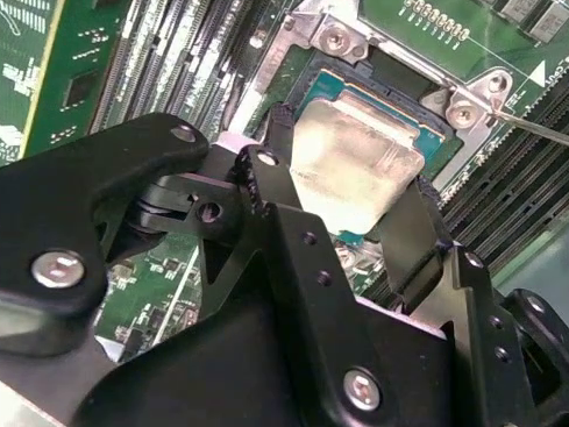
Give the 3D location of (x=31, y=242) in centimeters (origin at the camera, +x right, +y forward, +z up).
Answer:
(-3.4, 6.4, -0.4)

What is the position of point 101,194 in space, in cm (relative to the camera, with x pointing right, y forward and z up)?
(-3.0, 7.9, 0.3)

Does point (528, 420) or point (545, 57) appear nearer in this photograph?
point (528, 420)

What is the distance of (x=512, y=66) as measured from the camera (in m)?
0.13

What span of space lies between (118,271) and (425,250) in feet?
0.43

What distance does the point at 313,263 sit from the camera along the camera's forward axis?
3.16 inches

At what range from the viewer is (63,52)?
0.367 feet

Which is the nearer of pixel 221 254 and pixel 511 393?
pixel 511 393

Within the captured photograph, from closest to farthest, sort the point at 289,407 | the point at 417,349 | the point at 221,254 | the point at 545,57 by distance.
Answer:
the point at 289,407, the point at 417,349, the point at 221,254, the point at 545,57

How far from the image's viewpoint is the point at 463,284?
0.10m

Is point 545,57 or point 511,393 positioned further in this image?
point 545,57

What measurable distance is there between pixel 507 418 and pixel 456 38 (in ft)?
0.34

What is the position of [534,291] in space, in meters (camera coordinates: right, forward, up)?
(0.096, 0.172, -0.030)

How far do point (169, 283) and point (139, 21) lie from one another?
110mm

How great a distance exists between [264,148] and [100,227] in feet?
0.15

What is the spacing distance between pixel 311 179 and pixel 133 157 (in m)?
0.07

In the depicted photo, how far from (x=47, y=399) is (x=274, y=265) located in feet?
0.13

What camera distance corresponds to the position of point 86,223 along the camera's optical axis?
0.234ft

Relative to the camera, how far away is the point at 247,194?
0.339ft

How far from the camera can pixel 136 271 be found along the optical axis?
0.20m

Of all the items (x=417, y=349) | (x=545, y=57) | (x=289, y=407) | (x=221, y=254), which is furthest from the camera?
(x=545, y=57)

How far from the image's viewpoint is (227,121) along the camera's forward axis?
0.15 metres

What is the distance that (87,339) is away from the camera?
0.07 metres
